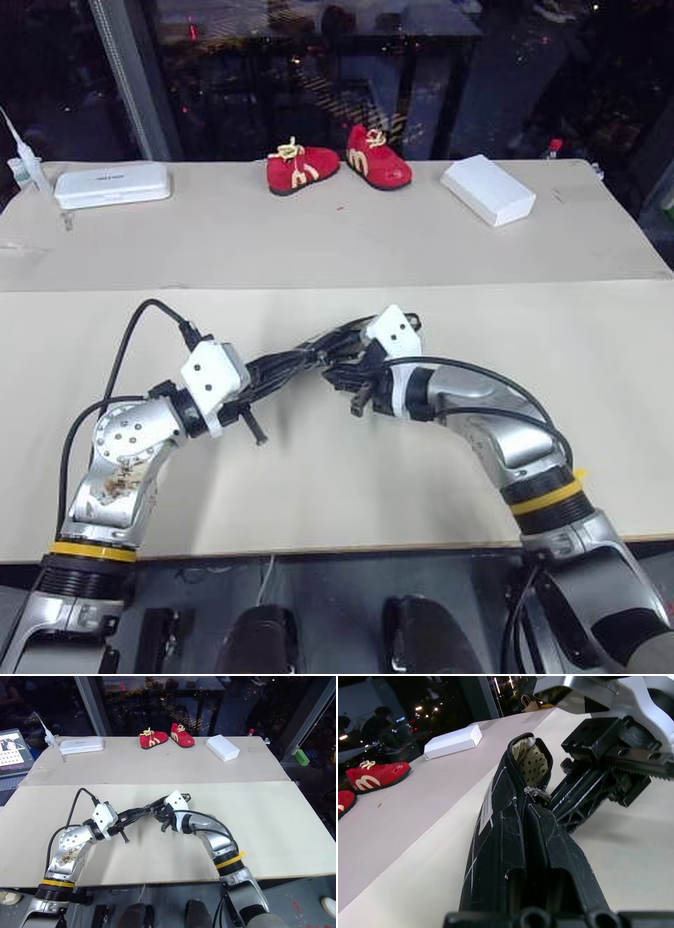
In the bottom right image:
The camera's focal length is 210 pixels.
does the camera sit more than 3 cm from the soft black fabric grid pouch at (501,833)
yes
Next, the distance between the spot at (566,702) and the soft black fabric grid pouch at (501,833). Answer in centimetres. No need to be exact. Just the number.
11
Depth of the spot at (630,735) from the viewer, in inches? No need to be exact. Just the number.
5
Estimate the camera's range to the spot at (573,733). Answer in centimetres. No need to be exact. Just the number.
16
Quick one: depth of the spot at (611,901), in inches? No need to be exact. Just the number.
6
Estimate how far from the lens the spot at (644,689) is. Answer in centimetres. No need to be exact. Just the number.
12
